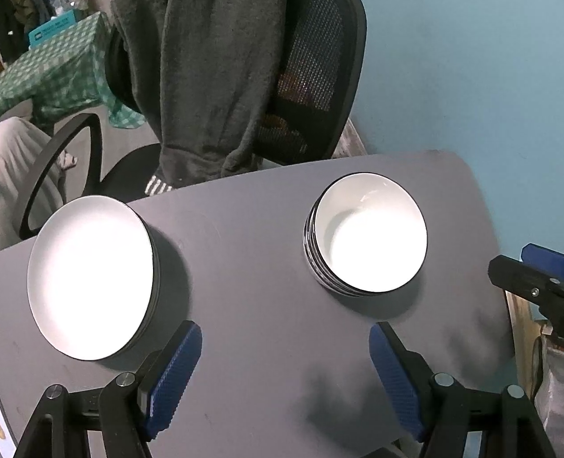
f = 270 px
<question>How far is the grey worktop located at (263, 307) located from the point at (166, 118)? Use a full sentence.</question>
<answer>The grey worktop located at (263, 307) and the point at (166, 118) sit about 39.3 cm from each other.</answer>
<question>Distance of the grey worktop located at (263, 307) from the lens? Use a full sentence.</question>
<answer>The camera sees the grey worktop located at (263, 307) at a depth of 27.6 cm.</answer>
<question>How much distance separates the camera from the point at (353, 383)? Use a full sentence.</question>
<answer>The point at (353, 383) sits 26.2 cm from the camera.</answer>
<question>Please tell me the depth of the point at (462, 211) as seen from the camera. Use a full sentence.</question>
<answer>The range from the camera to the point at (462, 211) is 35.8 cm.</answer>
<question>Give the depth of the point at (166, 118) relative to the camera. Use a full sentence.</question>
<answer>The point at (166, 118) lies at roughly 45.2 cm from the camera.</answer>
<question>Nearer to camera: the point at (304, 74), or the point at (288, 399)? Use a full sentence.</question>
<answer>Comparing the point at (304, 74) and the point at (288, 399), the smaller distance from the camera belongs to the point at (288, 399).</answer>
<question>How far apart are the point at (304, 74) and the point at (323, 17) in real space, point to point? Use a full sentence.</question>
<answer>Measured in 3D, the distance from the point at (304, 74) to the point at (323, 17) is 9.2 cm.</answer>
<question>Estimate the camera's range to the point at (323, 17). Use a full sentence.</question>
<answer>Relative to the camera, the point at (323, 17) sits at a depth of 26.6 cm.</answer>
